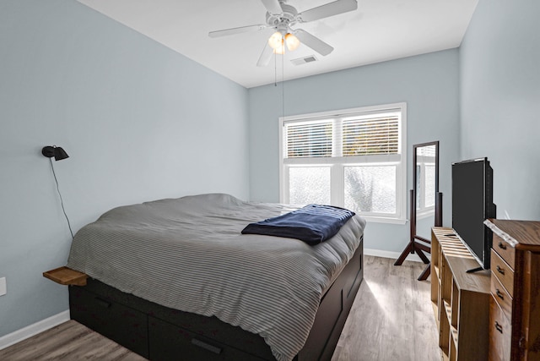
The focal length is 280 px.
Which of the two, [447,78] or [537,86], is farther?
[447,78]

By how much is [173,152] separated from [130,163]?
0.59m

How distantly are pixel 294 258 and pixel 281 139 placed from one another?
317cm

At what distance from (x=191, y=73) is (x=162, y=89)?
1.83ft

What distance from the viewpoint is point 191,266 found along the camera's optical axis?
153cm

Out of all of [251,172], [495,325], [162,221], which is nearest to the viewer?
[495,325]

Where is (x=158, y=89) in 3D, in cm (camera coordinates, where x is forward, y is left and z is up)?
(309, 125, 102)

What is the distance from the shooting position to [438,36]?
3.00 m

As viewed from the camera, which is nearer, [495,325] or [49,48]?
[495,325]

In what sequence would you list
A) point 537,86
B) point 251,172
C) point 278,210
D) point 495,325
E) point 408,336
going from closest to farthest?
point 495,325 → point 537,86 → point 408,336 → point 278,210 → point 251,172

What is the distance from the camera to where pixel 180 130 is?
3.40 meters

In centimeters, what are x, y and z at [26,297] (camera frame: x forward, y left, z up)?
(205, 181, -86)

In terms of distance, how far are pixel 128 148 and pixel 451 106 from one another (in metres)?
3.68

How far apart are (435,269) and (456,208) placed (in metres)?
0.64

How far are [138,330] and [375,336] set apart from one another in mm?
1593

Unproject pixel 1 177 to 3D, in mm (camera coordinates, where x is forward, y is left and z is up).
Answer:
(1906, 1854, 17)

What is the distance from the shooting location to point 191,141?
11.7 ft

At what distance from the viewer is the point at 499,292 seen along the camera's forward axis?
100cm

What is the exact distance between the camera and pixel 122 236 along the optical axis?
194 centimetres

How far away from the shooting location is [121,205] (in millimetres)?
2676

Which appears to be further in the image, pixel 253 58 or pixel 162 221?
pixel 253 58

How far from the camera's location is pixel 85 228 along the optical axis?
2.23m

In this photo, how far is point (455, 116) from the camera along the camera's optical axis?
10.8 feet
